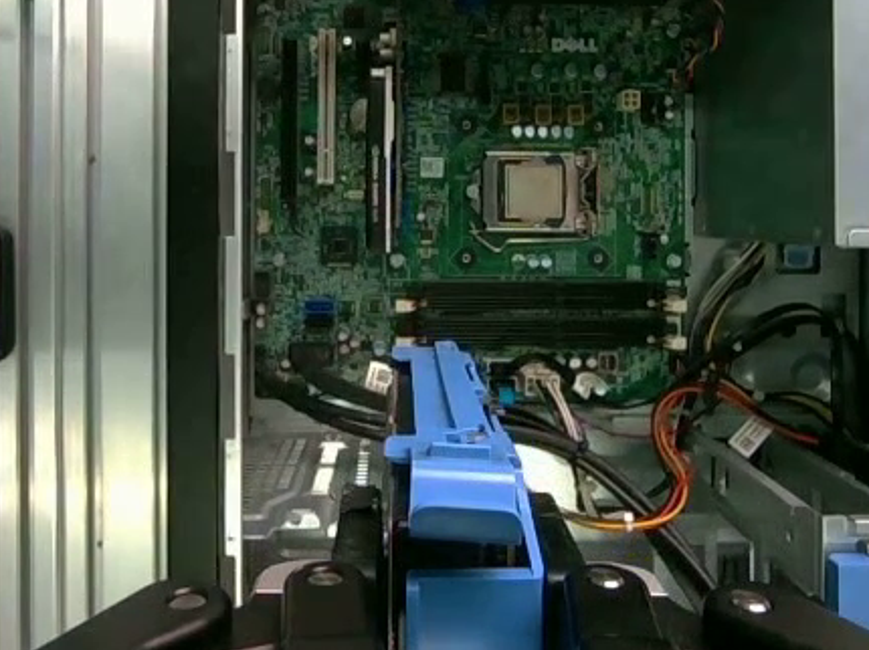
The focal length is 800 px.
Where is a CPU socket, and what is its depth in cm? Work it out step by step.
Location: (534, 192)
Edge pixels: (479, 193), (595, 193)
Size in the image = 595 - 479 = 116 px
Actual size ≈ 6.5 cm
Depth = focal length × actual size / size in the image = 800 × 6.5 / 116 = 44.8 cm
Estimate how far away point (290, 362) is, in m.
0.435
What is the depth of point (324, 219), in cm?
44.8
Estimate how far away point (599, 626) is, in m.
0.098
